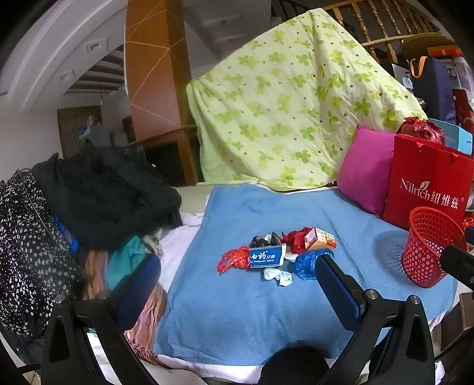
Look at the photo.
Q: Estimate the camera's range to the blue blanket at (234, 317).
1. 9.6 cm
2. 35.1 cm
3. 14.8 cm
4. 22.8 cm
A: 2. 35.1 cm
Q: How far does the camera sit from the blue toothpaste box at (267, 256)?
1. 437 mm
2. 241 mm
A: 1. 437 mm
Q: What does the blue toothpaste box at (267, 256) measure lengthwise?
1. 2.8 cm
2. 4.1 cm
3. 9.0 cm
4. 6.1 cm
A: 3. 9.0 cm
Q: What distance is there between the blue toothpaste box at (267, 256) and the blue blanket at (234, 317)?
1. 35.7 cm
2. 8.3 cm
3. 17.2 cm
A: 3. 17.2 cm
